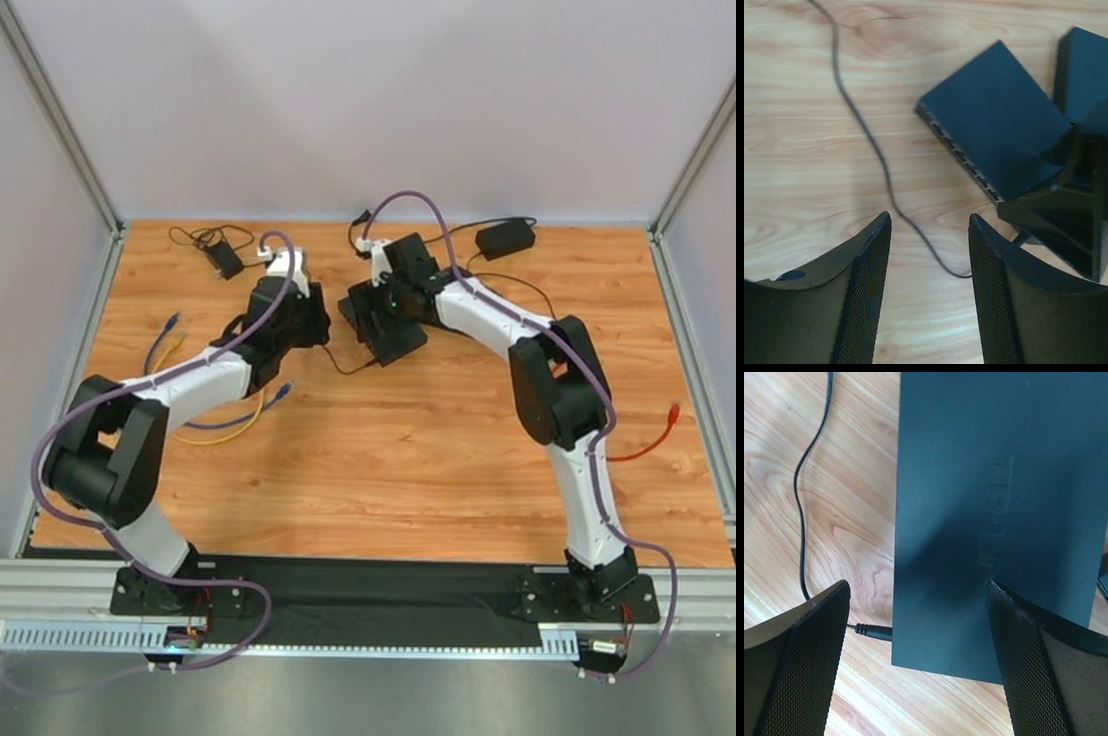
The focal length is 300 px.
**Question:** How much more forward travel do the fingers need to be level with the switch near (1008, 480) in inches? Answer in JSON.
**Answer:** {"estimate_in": 1.2}

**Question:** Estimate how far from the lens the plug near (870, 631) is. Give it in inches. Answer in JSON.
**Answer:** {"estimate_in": 7.1}

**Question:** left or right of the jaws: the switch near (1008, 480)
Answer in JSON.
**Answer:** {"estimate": "right"}

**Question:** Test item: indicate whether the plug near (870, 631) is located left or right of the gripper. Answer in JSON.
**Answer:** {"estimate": "left"}

